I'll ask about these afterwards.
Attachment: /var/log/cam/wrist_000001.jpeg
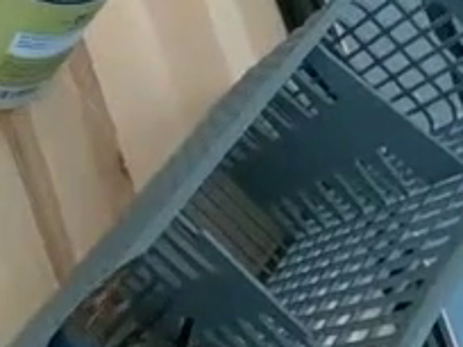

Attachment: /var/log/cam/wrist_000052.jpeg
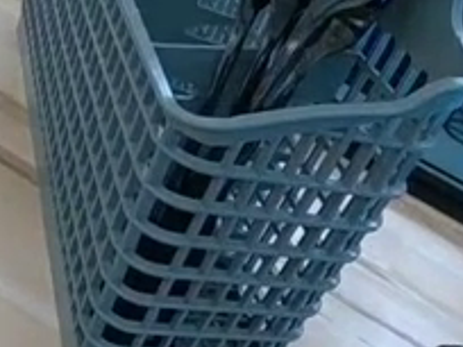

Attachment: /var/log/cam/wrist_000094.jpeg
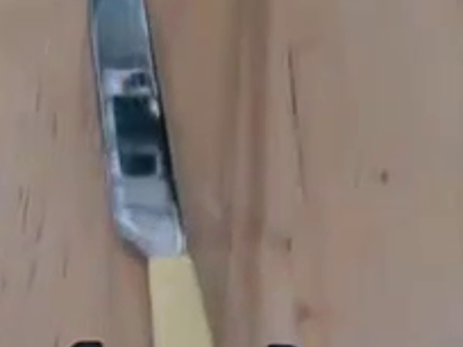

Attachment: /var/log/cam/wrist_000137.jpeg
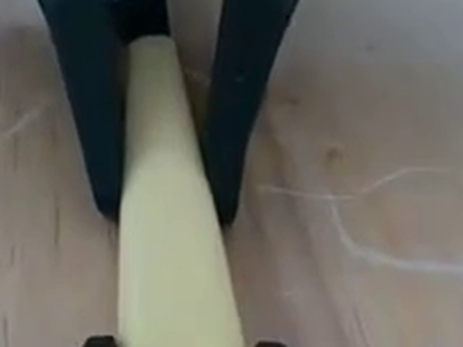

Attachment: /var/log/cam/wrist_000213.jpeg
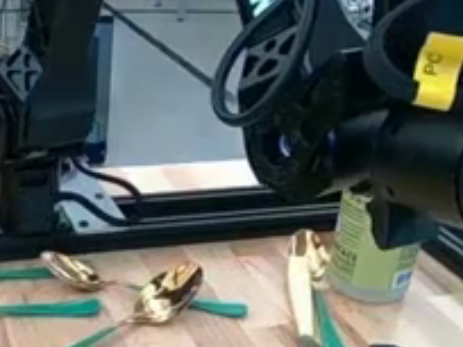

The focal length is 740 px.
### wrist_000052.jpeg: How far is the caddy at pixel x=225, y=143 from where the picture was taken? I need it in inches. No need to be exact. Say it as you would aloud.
nine inches

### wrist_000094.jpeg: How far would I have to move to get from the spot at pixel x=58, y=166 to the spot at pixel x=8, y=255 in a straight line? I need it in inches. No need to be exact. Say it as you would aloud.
one inch

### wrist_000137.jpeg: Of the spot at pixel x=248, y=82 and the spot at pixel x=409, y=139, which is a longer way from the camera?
the spot at pixel x=409, y=139

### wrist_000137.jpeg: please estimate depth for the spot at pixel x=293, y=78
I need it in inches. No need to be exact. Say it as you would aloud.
six inches

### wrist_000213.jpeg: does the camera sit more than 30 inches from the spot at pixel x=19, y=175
no

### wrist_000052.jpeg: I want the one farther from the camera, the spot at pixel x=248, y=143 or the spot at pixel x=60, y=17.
the spot at pixel x=60, y=17

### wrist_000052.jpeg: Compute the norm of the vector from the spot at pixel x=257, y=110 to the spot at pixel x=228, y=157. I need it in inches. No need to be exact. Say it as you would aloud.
two inches

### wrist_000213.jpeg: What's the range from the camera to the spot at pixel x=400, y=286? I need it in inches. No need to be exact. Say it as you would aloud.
twenty-five inches

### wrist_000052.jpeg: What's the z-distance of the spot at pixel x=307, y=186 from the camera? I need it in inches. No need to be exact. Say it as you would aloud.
nine inches

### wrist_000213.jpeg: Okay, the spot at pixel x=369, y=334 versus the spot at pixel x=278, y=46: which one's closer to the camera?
the spot at pixel x=278, y=46

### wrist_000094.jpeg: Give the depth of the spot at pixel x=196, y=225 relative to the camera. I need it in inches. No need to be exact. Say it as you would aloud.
seven inches

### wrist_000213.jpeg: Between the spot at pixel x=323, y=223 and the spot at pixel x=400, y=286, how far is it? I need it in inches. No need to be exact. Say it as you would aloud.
five inches

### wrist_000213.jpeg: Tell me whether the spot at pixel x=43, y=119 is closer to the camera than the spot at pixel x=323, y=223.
yes

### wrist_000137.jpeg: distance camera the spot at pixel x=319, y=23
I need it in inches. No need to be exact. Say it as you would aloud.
seven inches

